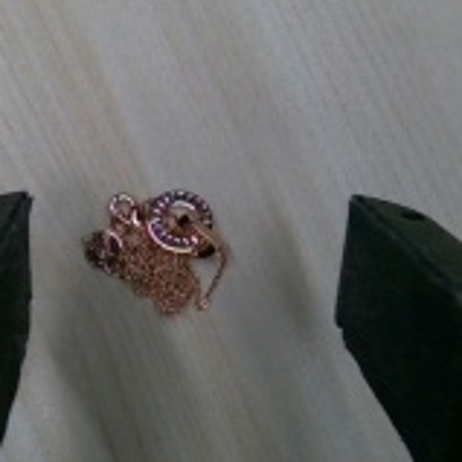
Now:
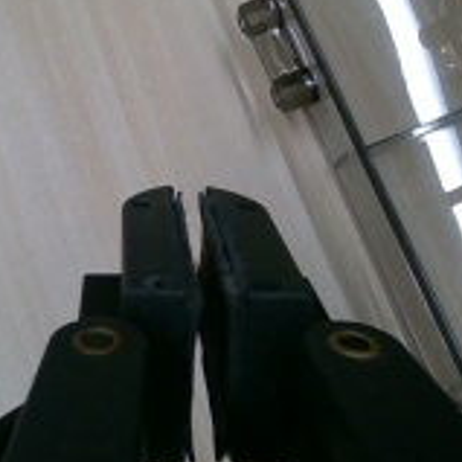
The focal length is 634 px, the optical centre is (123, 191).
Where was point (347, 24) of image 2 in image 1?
out of view
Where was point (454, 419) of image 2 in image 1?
on the gripper
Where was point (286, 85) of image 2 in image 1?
out of view
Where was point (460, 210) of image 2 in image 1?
out of view
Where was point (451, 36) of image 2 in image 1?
out of view
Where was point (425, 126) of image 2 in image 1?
out of view
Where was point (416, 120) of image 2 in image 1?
out of view
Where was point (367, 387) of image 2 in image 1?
on the gripper
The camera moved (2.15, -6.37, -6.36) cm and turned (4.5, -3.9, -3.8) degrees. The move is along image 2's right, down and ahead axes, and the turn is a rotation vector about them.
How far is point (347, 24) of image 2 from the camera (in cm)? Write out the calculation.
Same point in image 1: out of view, so can't triangulate
Depth by eye ≈ 20.1 cm
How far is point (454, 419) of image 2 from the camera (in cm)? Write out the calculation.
Same point in image 1: it moves with the camera, so can't triangulate
Depth by eye ≈ 5.6 cm
